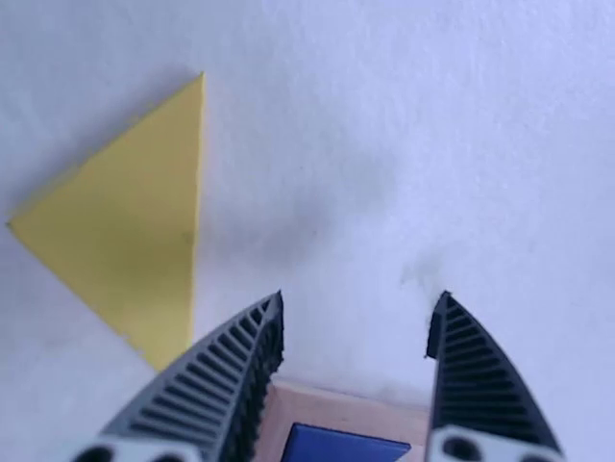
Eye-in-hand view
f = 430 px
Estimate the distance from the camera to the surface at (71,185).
Roughly 4.9 in
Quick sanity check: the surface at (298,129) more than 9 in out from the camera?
Nope
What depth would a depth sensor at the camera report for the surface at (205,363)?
Roughly 3.8 in
